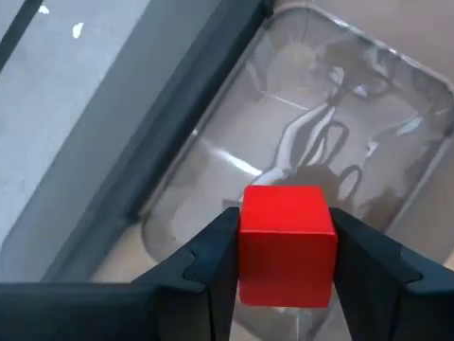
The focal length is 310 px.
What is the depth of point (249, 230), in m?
0.09
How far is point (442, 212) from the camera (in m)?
0.16
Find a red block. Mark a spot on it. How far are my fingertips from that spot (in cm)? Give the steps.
Where the fingertips would meet: pixel (282, 227), depth ≈ 11.0 cm
Red block: pixel (288, 238), depth ≈ 8.5 cm
Ahead = object depth − fingertip depth = 8.5 − 11.0 = -2.5 cm
Right of the fingertips ≈ -0.1 cm
Down from the fingertips ≈ -0.1 cm
Distance = √(ahead² + right² + down²) = √((-2.5)² + (-0.1)² + (-0.1)²) = 2.5 cm
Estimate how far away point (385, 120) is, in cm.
16.9
